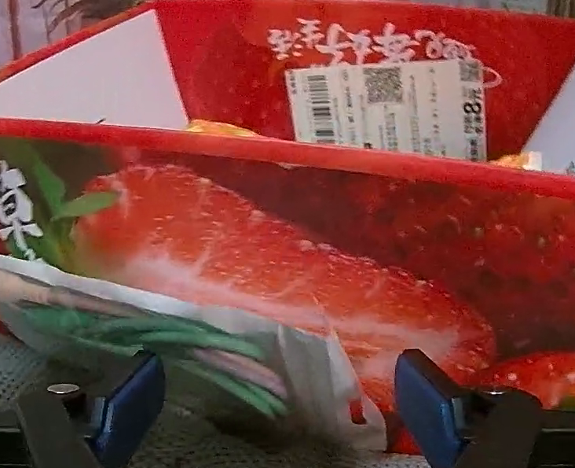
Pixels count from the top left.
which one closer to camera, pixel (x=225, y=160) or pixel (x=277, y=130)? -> Between pixel (x=225, y=160) and pixel (x=277, y=130), the one closer to the camera is pixel (x=225, y=160).
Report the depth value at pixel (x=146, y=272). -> The z-distance from the camera to pixel (x=146, y=272) is 20.7 cm.
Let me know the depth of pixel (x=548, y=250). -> Pixel (x=548, y=250) appears at a camera distance of 15.1 cm.
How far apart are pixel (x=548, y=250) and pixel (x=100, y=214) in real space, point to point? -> The distance of pixel (x=548, y=250) from pixel (x=100, y=214) is about 14.7 cm.
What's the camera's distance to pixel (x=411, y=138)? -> The depth at pixel (x=411, y=138) is 37.8 cm.
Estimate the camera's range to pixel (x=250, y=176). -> The photo places pixel (x=250, y=176) at a depth of 17.0 cm.
